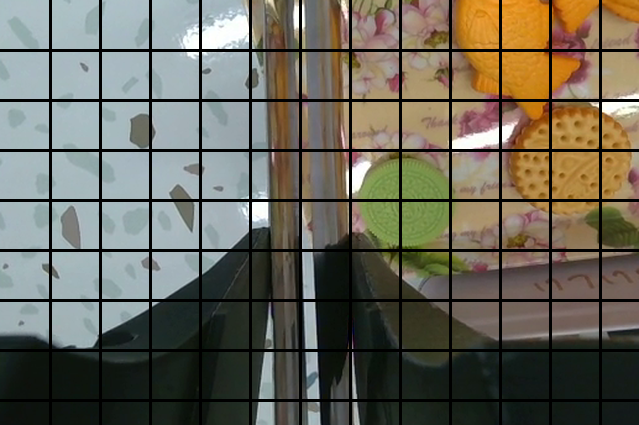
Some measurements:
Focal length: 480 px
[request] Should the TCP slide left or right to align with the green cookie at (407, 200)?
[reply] Right
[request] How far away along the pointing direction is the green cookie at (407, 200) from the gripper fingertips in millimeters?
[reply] 54 mm
